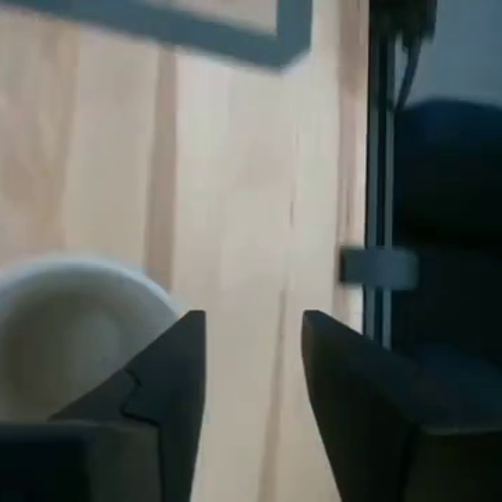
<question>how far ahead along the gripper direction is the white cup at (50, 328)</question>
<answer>Around 12 cm</answer>
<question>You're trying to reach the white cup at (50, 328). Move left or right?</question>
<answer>Left</answer>
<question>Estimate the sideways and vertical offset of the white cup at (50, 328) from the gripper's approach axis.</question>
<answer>Left by 10 cm, down by 6 cm</answer>
